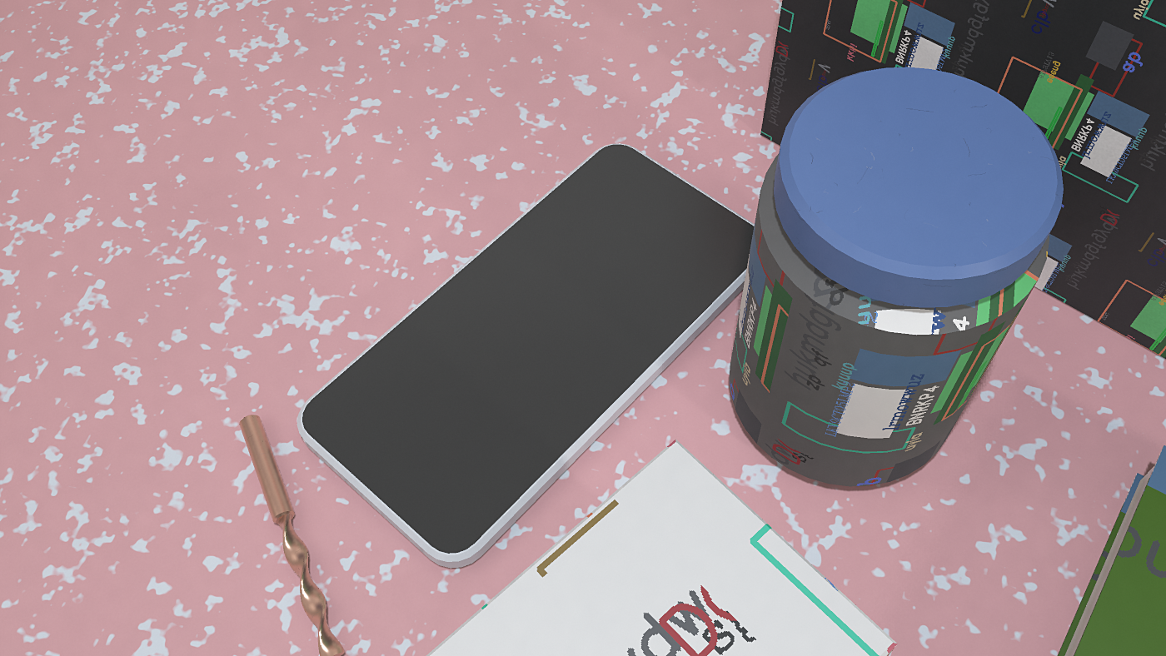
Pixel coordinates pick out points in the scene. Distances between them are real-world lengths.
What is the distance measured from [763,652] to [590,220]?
18.4cm

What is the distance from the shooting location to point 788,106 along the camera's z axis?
1.244ft

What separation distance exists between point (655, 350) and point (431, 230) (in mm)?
96

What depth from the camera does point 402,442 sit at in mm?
326

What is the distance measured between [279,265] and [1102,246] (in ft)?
0.884

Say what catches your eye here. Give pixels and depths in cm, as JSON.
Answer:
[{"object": "phone", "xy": [529, 352], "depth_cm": 34.2}, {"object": "jar", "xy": [887, 269], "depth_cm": 23.4}]

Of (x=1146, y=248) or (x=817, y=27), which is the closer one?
(x=1146, y=248)

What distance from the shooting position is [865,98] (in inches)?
10.19

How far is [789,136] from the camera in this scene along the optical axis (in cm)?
25.4

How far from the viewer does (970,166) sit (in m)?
0.246

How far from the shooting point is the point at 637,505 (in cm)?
24.2

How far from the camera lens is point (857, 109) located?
25.7cm

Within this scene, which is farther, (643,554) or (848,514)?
(848,514)

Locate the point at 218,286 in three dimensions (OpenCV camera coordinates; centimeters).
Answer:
(-12.6, -1.4, 37.0)

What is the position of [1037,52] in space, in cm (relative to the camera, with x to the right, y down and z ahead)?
(12.6, -7.6, 29.7)

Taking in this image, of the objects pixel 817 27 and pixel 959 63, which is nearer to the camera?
pixel 959 63

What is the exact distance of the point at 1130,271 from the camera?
328mm

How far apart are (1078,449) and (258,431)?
0.253 metres
